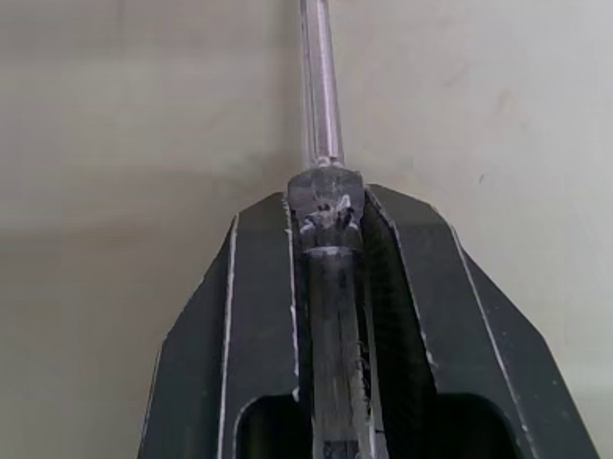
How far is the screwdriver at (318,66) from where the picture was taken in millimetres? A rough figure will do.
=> 107 millimetres.
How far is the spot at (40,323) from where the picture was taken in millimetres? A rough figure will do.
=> 96 millimetres.
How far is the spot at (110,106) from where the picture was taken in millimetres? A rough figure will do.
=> 108 millimetres.
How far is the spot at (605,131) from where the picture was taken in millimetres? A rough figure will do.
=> 108 millimetres.
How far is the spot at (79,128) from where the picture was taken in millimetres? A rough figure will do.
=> 106 millimetres.
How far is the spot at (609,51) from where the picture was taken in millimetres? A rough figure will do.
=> 113 millimetres.
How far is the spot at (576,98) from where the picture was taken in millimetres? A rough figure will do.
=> 110 millimetres.
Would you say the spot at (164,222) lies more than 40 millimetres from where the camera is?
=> Yes.
